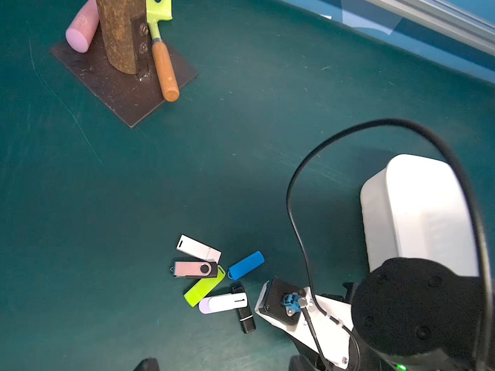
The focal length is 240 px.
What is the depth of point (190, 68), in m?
0.35
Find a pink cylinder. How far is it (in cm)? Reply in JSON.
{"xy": [81, 29], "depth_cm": 28.9}
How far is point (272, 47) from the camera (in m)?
0.41
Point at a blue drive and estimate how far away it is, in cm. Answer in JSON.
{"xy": [254, 259], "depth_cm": 31.2}
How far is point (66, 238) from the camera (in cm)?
26.7
